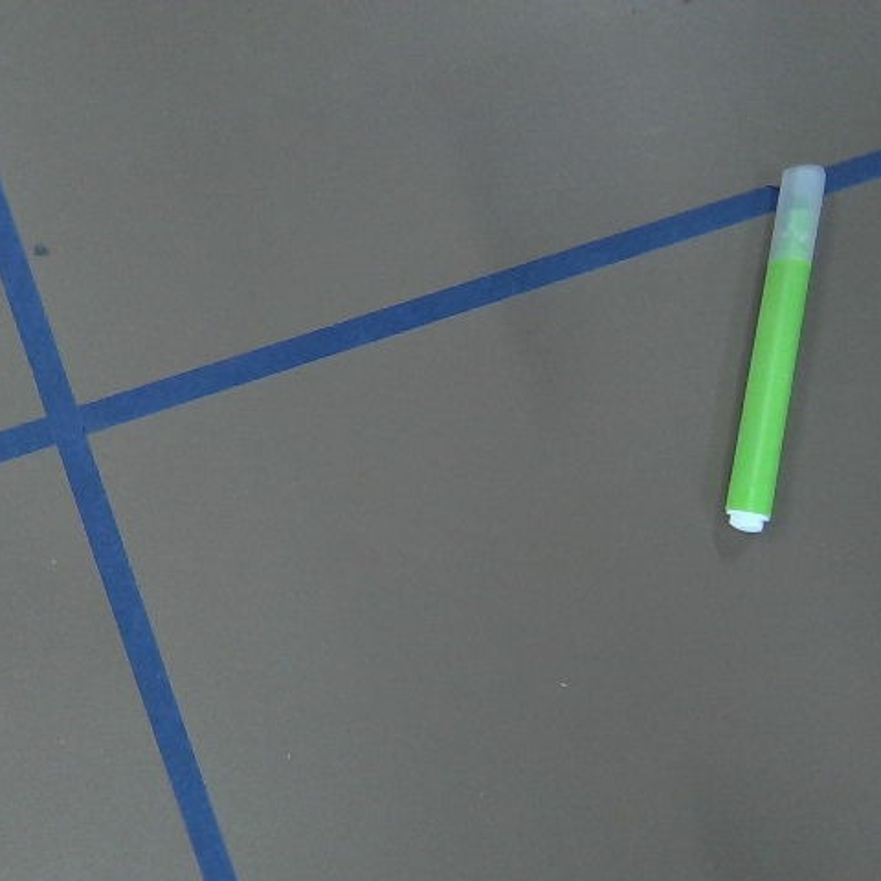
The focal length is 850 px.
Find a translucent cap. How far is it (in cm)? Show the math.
Position in the image: (801, 197)
Edge pixels: (790, 257), (805, 166)
Apparent size = √((805 - 790)² + (257 - 166)²) = 92 px
Real size ≈ 3.4 cm
Distance = focal length · real size / apparent size = 850 · 3.4 / 92 = 31.4 cm
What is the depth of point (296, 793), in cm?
29.2
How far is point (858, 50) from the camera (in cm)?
32.8
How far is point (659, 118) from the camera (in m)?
0.318
